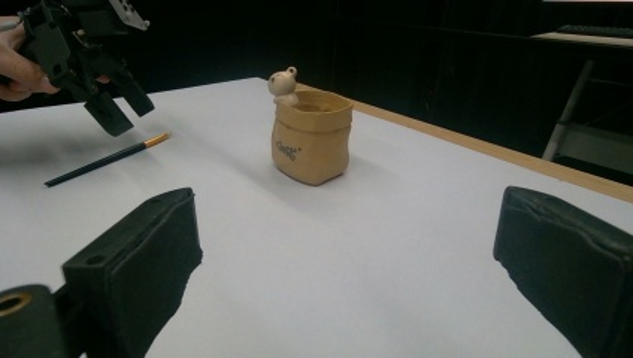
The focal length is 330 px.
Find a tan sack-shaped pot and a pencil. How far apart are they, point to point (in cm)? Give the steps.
Tan sack-shaped pot: at (312, 123), depth ≈ 29.5 cm
Pencil: at (145, 145), depth ≈ 38.6 cm
Difference in the image plane ≈ 20.1 cm
Depth difference = 38.6 - 29.5 = 9.1 cm
Straight-line distance = √(difference in the image plane² + depth difference²) = √(20.1² + 9.1²) = 22.1 cm
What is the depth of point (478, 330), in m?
0.191
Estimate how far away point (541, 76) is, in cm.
157.7
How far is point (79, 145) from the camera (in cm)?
38.3
